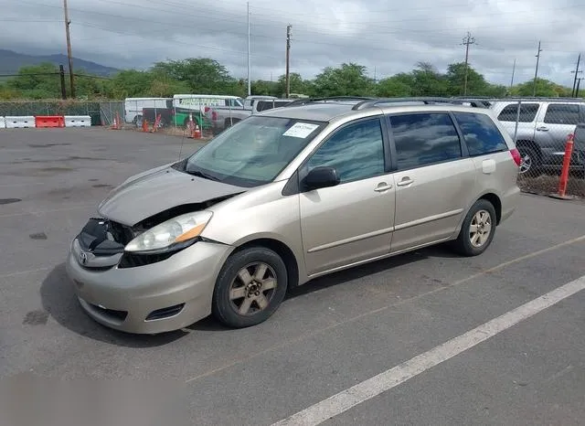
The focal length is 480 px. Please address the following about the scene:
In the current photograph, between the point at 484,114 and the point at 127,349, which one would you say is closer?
the point at 127,349

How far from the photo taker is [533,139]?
10.8 metres

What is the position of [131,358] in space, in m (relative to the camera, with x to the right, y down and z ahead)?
(-1.10, 1.00, 3.26)

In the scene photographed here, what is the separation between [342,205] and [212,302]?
4.45 feet

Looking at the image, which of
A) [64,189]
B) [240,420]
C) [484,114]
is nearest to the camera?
[240,420]

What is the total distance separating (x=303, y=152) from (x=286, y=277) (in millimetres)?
1049

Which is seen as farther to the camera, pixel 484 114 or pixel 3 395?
pixel 484 114

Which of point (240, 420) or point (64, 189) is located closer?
point (240, 420)

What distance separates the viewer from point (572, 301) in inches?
171

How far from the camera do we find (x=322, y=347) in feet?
11.3

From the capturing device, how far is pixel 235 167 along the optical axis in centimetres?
422

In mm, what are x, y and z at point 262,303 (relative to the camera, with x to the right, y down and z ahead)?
(-234, 709, 3764)

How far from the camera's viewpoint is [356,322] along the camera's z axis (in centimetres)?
387

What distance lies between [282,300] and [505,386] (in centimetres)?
183

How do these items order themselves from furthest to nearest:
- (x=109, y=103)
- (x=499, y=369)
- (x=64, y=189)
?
(x=109, y=103) → (x=64, y=189) → (x=499, y=369)

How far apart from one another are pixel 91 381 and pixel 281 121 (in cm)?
276

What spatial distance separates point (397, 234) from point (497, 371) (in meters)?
1.66

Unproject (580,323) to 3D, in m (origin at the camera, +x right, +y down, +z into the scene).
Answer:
(2.35, 0.90, 3.90)

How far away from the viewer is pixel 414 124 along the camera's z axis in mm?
4789

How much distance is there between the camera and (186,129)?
2494 cm

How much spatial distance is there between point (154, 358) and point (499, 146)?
444 cm

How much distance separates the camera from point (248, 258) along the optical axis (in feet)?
11.7

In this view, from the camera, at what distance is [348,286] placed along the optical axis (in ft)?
15.0
